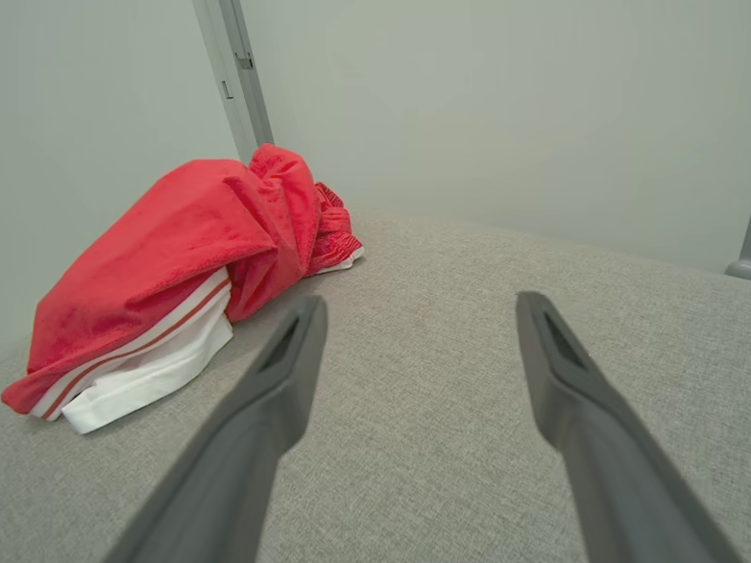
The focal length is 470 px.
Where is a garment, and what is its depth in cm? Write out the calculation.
Location: (235, 227)
Edge pixels: (4, 402), (313, 180)
Size in pixels = sqrt((313 - 4)^2 + (402 - 180)^2) = 380 px
Physical size: about 26.2 cm
Distance from the camera = focal length * physical size / size in pixels = 470 * 26.2 / 380 = 32.4 cm
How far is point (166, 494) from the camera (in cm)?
6.2
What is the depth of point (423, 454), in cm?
23.9
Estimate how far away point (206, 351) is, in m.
0.326
